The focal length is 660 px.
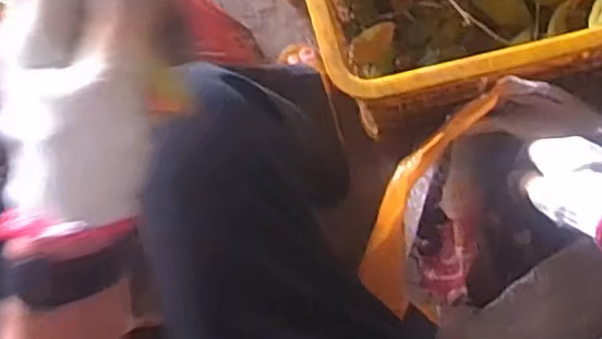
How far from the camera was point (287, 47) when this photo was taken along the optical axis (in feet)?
3.302

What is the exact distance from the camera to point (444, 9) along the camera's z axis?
78.7 cm

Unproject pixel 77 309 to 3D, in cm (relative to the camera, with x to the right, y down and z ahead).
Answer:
(-11.6, 7.4, 39.4)

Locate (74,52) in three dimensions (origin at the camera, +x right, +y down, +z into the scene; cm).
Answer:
(-10.3, -5.6, 33.6)

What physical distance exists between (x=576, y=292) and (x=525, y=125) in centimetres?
19.7

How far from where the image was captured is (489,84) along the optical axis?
0.690 meters

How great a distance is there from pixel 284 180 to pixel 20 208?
0.224 m

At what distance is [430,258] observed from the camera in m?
0.803

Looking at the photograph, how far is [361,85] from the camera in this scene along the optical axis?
2.099ft

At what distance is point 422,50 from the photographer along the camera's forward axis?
2.590ft

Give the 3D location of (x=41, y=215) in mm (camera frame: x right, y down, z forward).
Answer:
(-120, 21, 350)

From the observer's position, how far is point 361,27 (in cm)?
80.7

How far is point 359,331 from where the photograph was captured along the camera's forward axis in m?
0.502

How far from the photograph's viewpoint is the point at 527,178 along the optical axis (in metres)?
0.628
